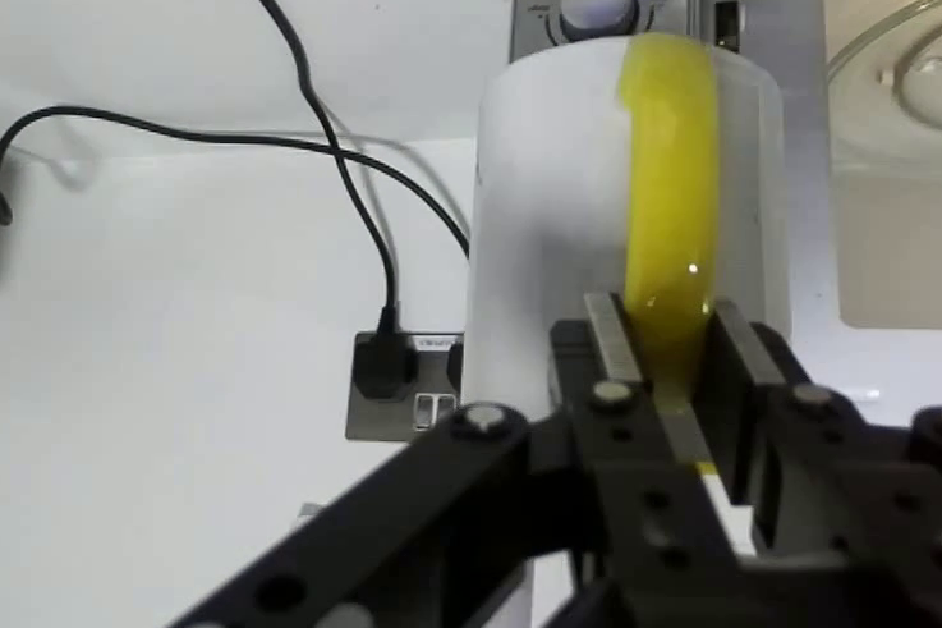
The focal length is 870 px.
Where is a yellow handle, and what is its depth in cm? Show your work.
Position in the image: (669, 78)
Opposite edges: (666, 34), (675, 390)
Size in the image = sqrt((675 - 666)**2 + (390 - 34)**2) = 356 px
Physical size ~ 7.0 cm
Depth = focal length * physical size / size in the image = 870 * 7.0 / 356 = 17.1 cm
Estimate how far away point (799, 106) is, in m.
0.364
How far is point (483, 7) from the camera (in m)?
0.530
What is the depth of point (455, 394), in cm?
66.6
